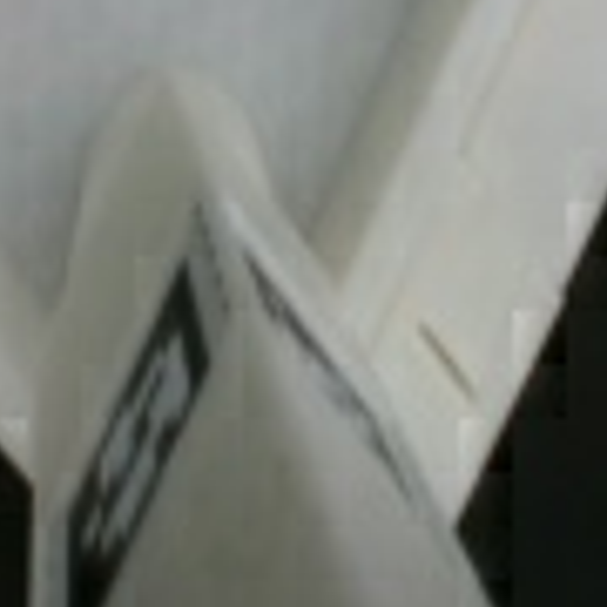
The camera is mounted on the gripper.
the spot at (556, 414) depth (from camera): 20 centimeters
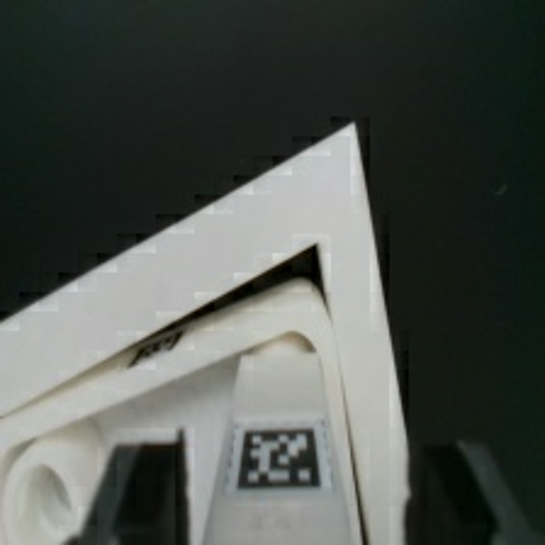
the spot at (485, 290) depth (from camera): 18 centimeters
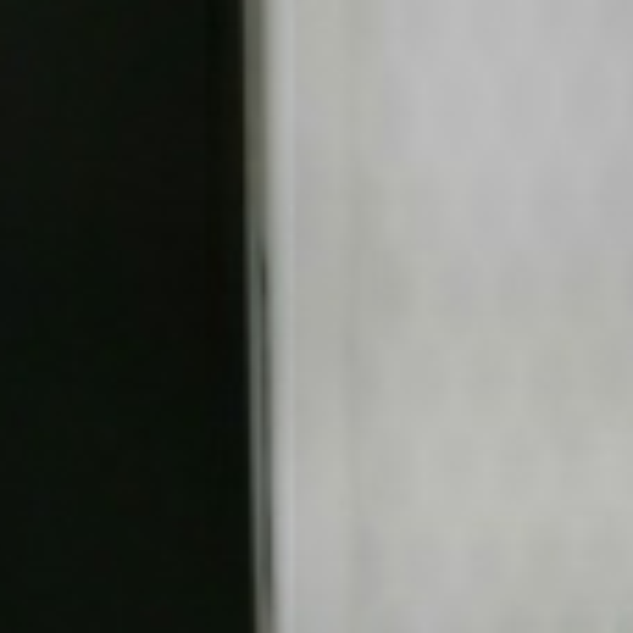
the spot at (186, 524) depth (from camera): 11 centimeters
